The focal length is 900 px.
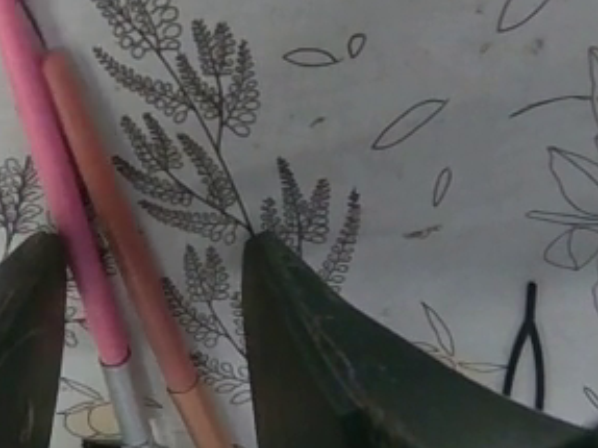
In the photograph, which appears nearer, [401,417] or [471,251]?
[401,417]

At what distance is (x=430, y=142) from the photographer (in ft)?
0.476

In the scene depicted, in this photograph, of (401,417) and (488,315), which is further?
(488,315)

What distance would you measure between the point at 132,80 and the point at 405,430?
0.078m

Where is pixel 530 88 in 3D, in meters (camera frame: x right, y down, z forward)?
(0.034, -0.021, 0.142)

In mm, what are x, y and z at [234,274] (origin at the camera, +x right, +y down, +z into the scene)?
(-11, 8, 156)

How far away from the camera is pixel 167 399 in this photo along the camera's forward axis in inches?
6.74

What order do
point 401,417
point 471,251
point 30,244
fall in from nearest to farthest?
point 401,417
point 30,244
point 471,251

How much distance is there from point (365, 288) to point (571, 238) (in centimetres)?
3.5

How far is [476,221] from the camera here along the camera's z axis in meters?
0.156

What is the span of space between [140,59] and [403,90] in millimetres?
40

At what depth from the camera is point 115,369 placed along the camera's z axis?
0.164 metres

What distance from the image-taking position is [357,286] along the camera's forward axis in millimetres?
161

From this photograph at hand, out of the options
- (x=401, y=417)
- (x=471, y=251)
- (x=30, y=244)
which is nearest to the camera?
(x=401, y=417)

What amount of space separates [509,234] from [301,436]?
0.266ft

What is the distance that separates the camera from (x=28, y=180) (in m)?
0.139

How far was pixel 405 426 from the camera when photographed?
0.074 metres

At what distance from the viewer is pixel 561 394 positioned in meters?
0.183

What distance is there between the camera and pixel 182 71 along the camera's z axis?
132 mm

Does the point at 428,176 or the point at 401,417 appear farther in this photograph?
the point at 428,176

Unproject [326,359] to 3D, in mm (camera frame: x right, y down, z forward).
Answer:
(2, 13, 92)
